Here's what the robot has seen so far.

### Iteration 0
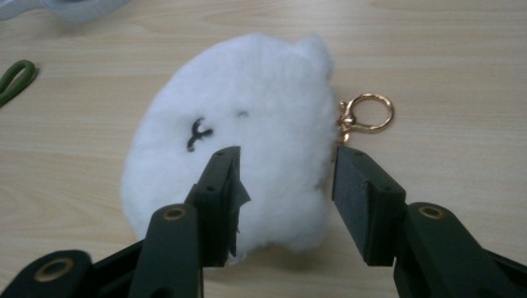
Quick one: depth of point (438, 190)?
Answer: Maybe 14.8 cm.
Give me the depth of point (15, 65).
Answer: It's about 30.1 cm away.
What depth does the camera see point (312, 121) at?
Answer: About 14.2 cm from the camera.
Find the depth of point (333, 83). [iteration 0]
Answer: Its depth is about 19.6 cm.
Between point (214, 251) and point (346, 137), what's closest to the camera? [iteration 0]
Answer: Point (214, 251) is the nearer one.

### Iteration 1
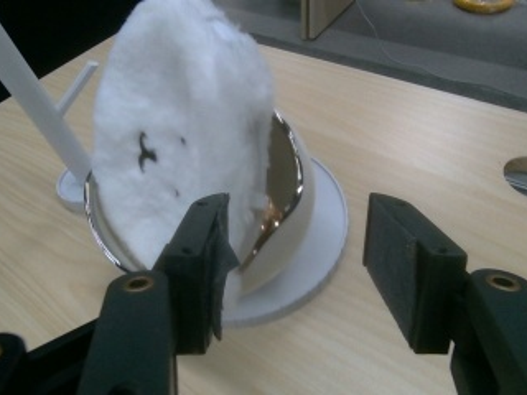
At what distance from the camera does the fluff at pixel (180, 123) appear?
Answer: 17.5 cm from the camera.
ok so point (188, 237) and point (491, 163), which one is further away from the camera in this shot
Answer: Point (491, 163) is the more distant one.
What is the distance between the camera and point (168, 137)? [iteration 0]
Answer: I'd say 15.5 cm.
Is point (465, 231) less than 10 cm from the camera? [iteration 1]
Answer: No.
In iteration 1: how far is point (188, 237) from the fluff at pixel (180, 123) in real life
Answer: The distance is about 10.9 cm.
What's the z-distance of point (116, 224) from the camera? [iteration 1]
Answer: The camera is 21.0 cm from point (116, 224).
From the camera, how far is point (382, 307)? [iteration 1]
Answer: 23.9 cm, roughly.
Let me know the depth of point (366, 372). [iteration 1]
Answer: About 21.5 cm from the camera.
